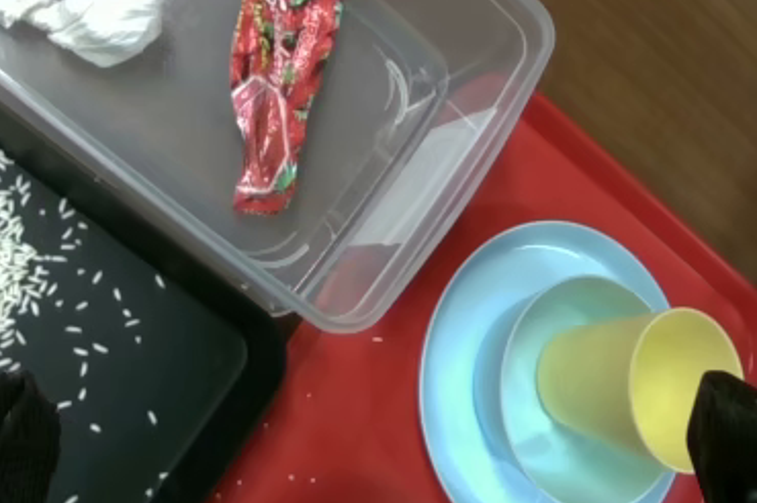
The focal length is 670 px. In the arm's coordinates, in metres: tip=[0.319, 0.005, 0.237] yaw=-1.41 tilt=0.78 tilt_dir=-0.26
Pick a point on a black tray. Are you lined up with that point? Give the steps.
Black tray: at (201, 371)
Going straight down, the gripper lands at: (177, 354)
Gap right in the image ≈ 0.012 m
Gap up in the image ≈ -0.007 m
Image right, in the arm's axes = (cos(yaw), sin(yaw)) = (cos(-1.41), sin(-1.41)) = (0.160, -0.987)
Image up, in the arm's axes = (-sin(yaw), cos(yaw)) = (0.987, 0.160)
Move = gap right × image right + gap up × image up = 0.012 × (0.160, -0.987) + (-0.007) × (0.987, 0.160) = (-0.005, -0.013) m
Target = tip + move = (0.319, 0.005) + (-0.005, -0.013) = (0.314, -0.008) m
Distance to move = √((-0.005)² + (-0.013)²) = 0.014 m
Lined up (within 0.02 m)? 0.014 < 0.02, so yes
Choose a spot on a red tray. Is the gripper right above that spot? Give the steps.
Red tray: at (334, 475)
Going straight down, the gripper lands at: (177, 354)
Gap right in the image ≈ 0.082 m
Gap up in the image ≈ -0.059 m
Image right, in the arm's axes = (cos(yaw), sin(yaw)) = (cos(-1.41), sin(-1.41)) = (0.160, -0.987)
Image up, in the arm's axes = (-sin(yaw), cos(yaw)) = (0.987, 0.160)
Move = gap right × image right + gap up × image up = 0.082 × (0.160, -0.987) + (-0.059) × (0.987, 0.160) = (-0.045, -0.090) m
Target = tip + move = (0.319, 0.005) + (-0.045, -0.090) = (0.274, -0.085) m
Distance to move = √((-0.045)² + (-0.090)²) = 0.101 m
Lined up (within 0.02 m)? 0.101 ≥ 0.02, so no
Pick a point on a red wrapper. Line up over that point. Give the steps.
Red wrapper: at (287, 23)
Going straight down, the gripper lands at: (177, 354)
Gap right in the image ≈ 0.042 m
Gap up in the image ≈ 0.173 m
Image right, in the arm's axes = (cos(yaw), sin(yaw)) = (cos(-1.41), sin(-1.41)) = (0.160, -0.987)
Image up, in the arm's axes = (-sin(yaw), cos(yaw)) = (0.987, 0.160)
Move = gap right × image right + gap up × image up = 0.042 × (0.160, -0.987) + 0.173 × (0.987, 0.160) = (0.177, -0.014) m
Target = tip + move = (0.319, 0.005) + (0.177, -0.014) = (0.496, -0.009) m
Distance to move = √(0.177² + (-0.014)²) = 0.178 m
Already lined up (within 0.02 m)? 0.178 ≥ 0.02, so no
